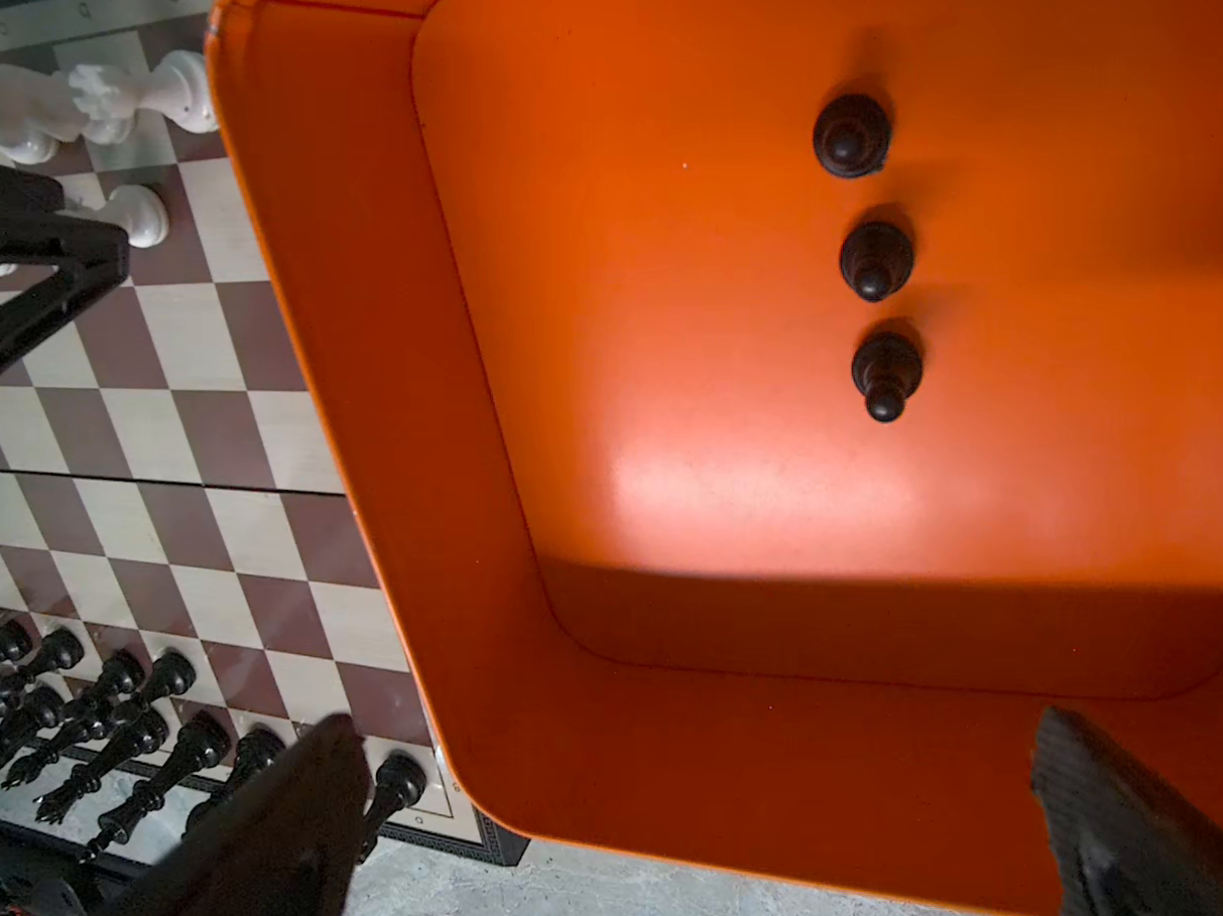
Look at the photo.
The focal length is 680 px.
- What's the grasp width for the small dark knob at pixel (854, 126) in mm?
= 15
- Give an estimate of the distance between the orange tray at pixel (1190, 4) and the small dark knob at pixel (854, 126). Answer in mm.
= 61
- Find the distance between the orange tray and the camera. Answer in mm.
= 123
